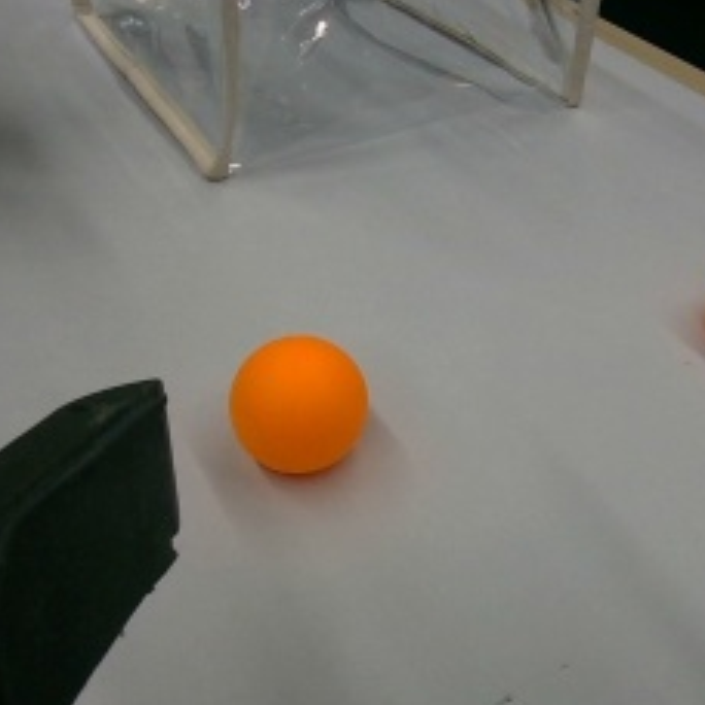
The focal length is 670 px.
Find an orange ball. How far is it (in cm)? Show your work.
Pixel: (298, 400)
Edge pixels: (230, 403), (366, 403)
Apparent span = 366 - 230 = 136 px
Actual span ≈ 3.8 cm
Depth = focal length * actual span / apparent span = 670 * 3.8 / 136 = 18.7 cm
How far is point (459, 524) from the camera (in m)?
0.198
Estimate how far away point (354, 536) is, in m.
0.190
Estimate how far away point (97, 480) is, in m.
0.067
